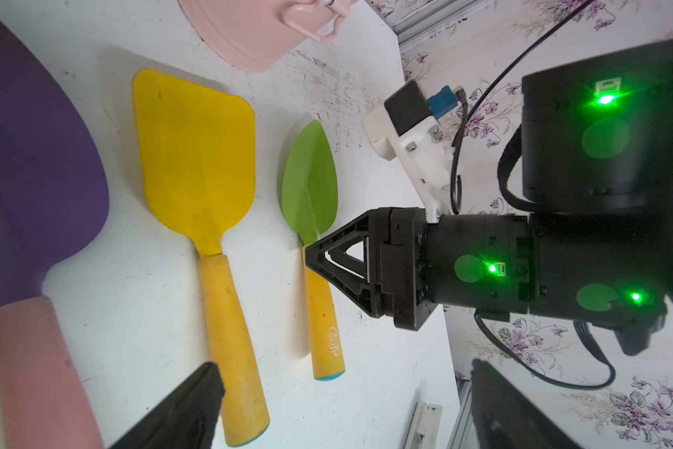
sideways alignment to the pink handle at 333,2 (mm; use signs: + is right) ... -12
the purple shovel at 37,202 sideways correction (mm; positive means right) ... -137
estimated depth of the purple shovel at 37,202 (mm) ... 119
remaining TCP advance to the pink handle at 333,2 (mm) ... 144
hand-cam up/down offset from the tool axis to the purple shovel at 37,202 (mm; positive means up) ... +41
wrist cam up-down from the tool axis to the pink handle at 333,2 (mm; positive means up) ... +124
